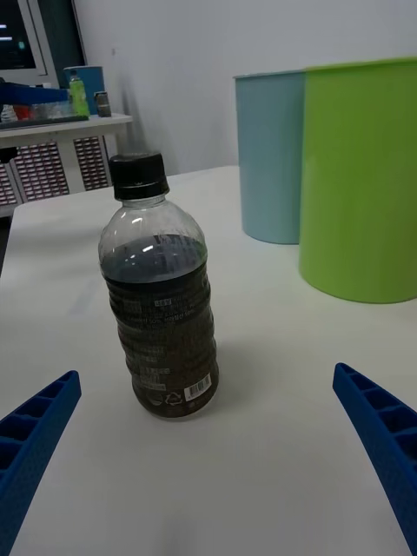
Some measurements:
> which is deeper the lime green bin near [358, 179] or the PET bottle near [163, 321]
The lime green bin is deeper.
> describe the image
A plastic bottle of dark liquid with a black cap sits on a white table between two blue gripper fingers, with a light blue and a lime green container behind it to the right.
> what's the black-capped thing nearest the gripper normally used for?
holding a drink
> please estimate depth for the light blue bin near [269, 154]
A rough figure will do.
Roughly 18 inches.
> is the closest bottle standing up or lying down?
It's standing upright.
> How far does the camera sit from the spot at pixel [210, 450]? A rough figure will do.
9 inches or so.
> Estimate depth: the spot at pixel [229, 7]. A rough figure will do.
Somewhere near 32 inches.
